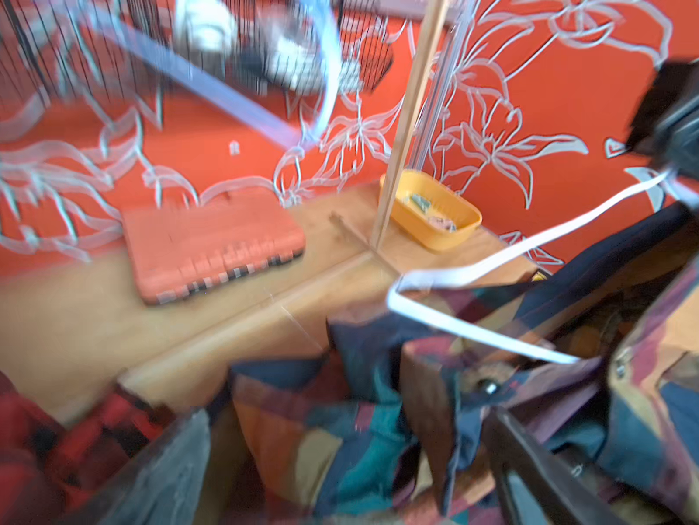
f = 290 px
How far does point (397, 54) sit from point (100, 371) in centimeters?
79.5
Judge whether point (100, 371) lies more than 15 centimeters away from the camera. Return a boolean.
True
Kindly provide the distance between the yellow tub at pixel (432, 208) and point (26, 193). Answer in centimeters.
77.7
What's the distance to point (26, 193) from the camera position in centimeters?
42.0
